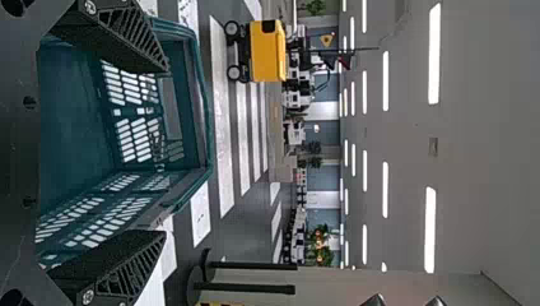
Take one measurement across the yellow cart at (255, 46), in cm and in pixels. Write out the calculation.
True size ≈ 69.1 cm
Edge pixels: (255, 22), (255, 80)
Size in the image = 80 - 22 = 58 px
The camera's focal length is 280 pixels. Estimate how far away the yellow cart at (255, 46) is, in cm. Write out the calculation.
Distance from the camera = focal length * true size / size in the image = 280 * 69.1 / 58 = 333.6 cm
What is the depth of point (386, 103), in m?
5.915
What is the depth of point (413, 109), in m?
4.426
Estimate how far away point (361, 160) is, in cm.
902.3
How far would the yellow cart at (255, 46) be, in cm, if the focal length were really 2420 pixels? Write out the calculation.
Distance from the camera = focal length * true size / size in the image = 2420 * 69.1 / 58 = 2883.1 cm
